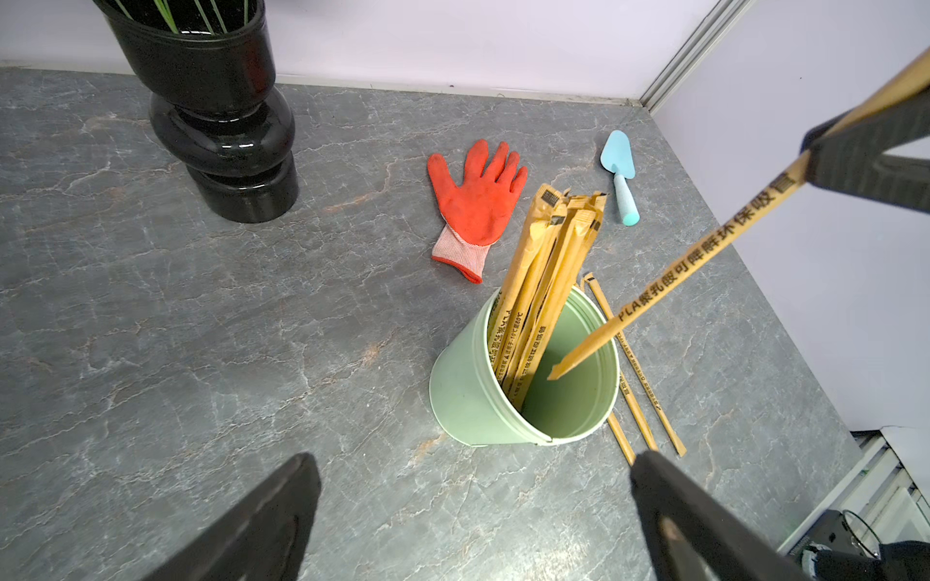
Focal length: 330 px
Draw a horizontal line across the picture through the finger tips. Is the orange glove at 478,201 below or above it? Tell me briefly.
In the picture, the orange glove at 478,201 is above the finger tips.
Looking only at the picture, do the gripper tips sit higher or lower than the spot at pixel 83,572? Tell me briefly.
In the picture, the gripper tips appear higher than the spot at pixel 83,572.
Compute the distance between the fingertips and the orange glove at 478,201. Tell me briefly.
About 0.381 metres from the orange glove at 478,201.
